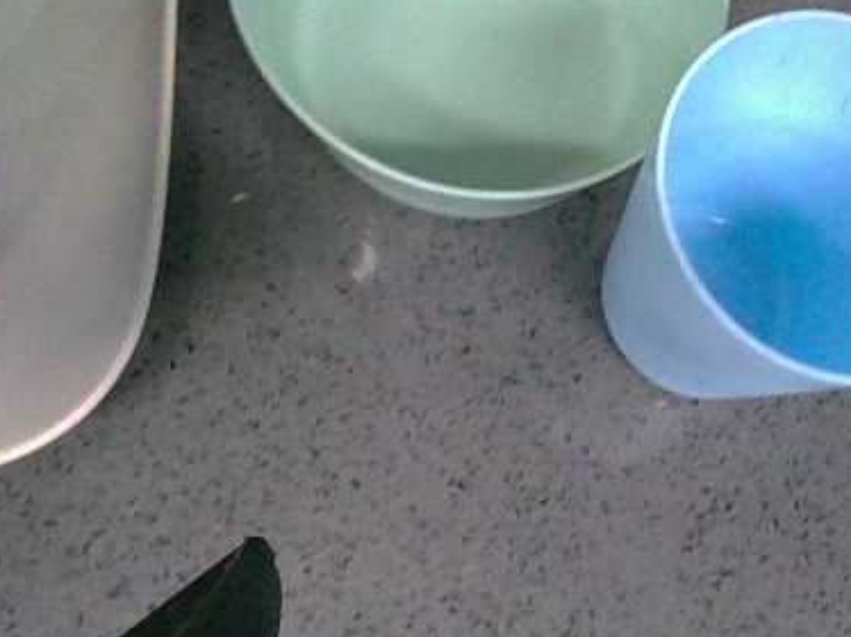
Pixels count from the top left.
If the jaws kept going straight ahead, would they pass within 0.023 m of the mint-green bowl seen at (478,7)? no
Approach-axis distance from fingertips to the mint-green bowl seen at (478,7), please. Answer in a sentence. Depth-wise, along the approach, the mint-green bowl seen at (478,7) lies in front of the fingers by 199 mm.
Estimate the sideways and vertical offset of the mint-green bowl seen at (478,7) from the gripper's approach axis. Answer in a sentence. In the gripper's own frame, pointing the fingers straight at the mint-green bowl seen at (478,7) calls for a shift of 29 mm left and 34 mm up.
